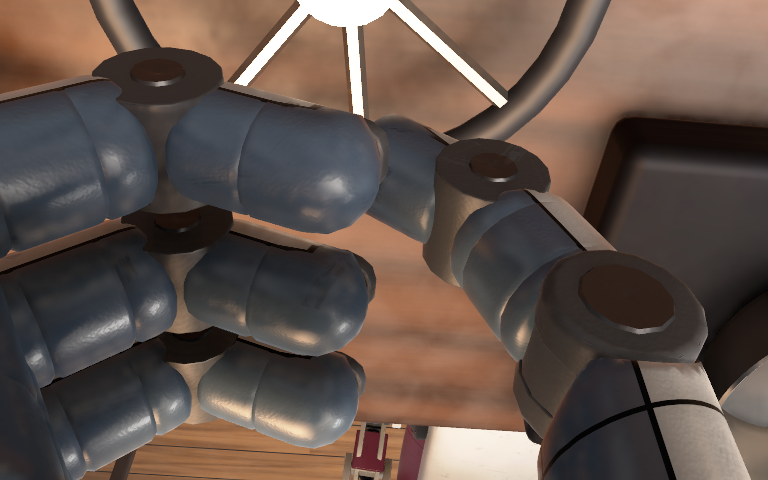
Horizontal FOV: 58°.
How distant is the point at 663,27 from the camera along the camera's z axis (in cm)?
31.4

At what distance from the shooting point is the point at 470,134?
287 millimetres

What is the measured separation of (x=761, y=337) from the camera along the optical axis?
13.28 inches

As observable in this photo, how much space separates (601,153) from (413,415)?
0.783ft

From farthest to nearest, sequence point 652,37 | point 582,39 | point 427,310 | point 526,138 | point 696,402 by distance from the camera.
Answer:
point 427,310 → point 526,138 → point 652,37 → point 582,39 → point 696,402

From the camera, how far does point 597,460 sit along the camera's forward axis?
76 mm

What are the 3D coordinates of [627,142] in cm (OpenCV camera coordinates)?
(11.2, -4.5, 32.2)

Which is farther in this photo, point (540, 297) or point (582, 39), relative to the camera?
point (582, 39)

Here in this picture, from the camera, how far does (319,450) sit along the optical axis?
1.81m

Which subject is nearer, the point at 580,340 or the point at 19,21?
the point at 580,340

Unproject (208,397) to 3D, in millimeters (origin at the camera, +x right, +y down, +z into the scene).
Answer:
(-29, 26, 113)

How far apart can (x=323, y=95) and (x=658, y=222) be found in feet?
0.57

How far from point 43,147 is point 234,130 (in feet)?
0.07

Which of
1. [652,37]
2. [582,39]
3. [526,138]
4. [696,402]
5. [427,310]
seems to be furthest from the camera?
[427,310]

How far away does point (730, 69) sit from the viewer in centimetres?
32.7

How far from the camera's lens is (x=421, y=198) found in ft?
0.39

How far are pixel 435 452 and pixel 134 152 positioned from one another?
0.82m

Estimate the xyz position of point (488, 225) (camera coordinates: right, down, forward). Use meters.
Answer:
(0.016, -0.002, 0.108)

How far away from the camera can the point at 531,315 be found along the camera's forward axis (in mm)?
98

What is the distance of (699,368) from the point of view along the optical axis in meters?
0.09

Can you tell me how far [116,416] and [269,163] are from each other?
5.1cm

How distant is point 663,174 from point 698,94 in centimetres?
5.0

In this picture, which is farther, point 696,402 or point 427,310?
point 427,310
